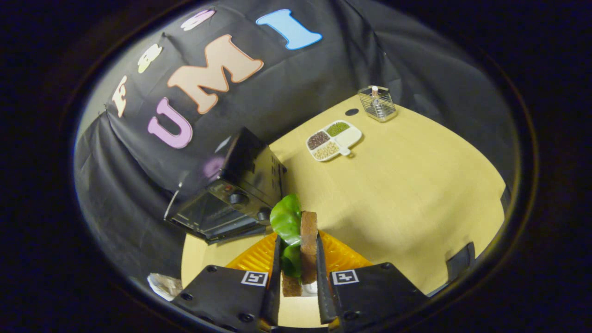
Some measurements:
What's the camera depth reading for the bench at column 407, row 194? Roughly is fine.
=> 22 cm.
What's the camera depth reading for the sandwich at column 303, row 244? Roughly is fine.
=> 11 cm.
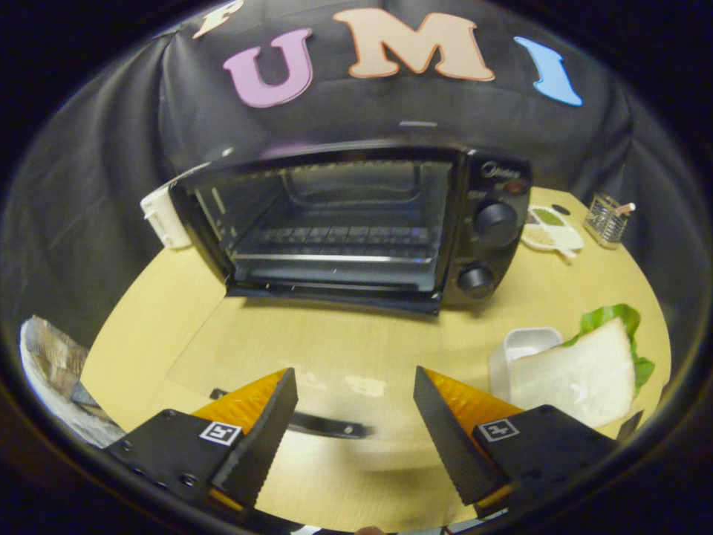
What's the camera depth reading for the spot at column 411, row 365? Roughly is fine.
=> 22 cm.
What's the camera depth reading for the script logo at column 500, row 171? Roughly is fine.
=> 14 cm.
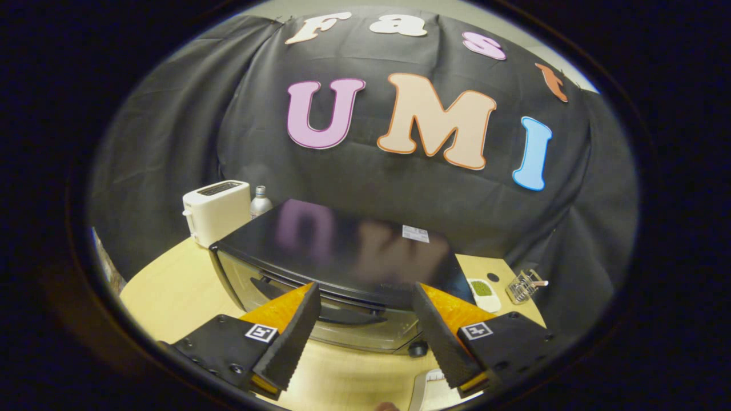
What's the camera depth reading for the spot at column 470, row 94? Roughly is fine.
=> 42 cm.
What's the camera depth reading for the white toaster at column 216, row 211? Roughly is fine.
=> 37 cm.
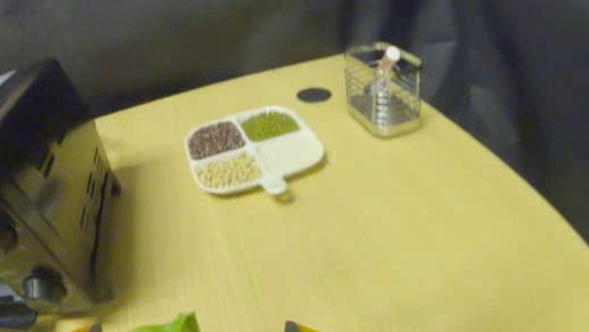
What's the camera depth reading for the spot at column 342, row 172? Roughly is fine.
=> 41 cm.
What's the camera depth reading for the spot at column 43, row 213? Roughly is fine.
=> 22 cm.
